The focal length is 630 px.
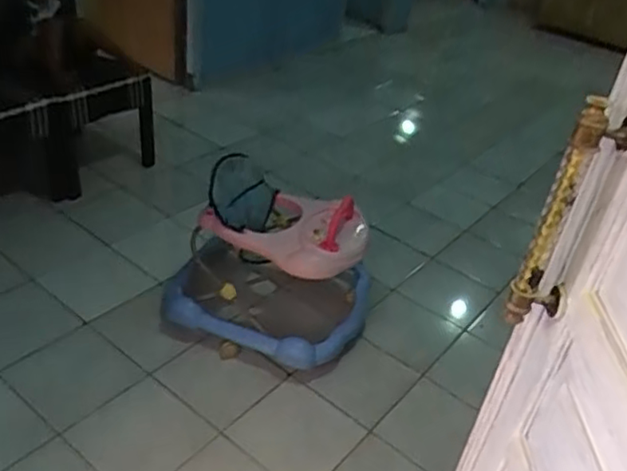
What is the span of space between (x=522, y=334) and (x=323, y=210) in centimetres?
124.1

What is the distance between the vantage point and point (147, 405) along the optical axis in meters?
1.78

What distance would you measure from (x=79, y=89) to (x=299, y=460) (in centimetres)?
183.7

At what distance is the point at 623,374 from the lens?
54.0cm

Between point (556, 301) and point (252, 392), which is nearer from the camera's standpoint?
point (556, 301)

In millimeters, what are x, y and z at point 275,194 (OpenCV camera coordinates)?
(-121, -131, 2007)

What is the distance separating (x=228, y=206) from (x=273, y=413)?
62.2 cm

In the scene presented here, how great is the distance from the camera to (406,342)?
207.5cm

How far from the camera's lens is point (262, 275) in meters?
2.04

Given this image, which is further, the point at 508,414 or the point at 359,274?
the point at 359,274

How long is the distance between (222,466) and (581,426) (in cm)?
123.1

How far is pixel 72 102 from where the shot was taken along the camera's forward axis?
8.929 feet

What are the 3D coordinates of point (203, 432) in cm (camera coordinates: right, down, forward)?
(-29.8, 53.5, 171.5)

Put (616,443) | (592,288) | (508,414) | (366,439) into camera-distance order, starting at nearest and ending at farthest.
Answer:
1. (616,443)
2. (592,288)
3. (508,414)
4. (366,439)

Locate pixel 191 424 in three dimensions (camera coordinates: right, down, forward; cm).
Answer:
(-33.5, 51.9, 173.5)

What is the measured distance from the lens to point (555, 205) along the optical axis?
23.43 inches

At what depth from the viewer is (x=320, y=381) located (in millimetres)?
1878

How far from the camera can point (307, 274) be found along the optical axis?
182.4cm

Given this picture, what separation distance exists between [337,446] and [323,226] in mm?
633

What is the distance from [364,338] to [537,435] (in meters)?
1.34

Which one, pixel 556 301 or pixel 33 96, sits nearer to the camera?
pixel 556 301

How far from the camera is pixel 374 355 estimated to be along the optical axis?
197.5 cm

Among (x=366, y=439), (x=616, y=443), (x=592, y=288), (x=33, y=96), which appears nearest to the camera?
(x=616, y=443)
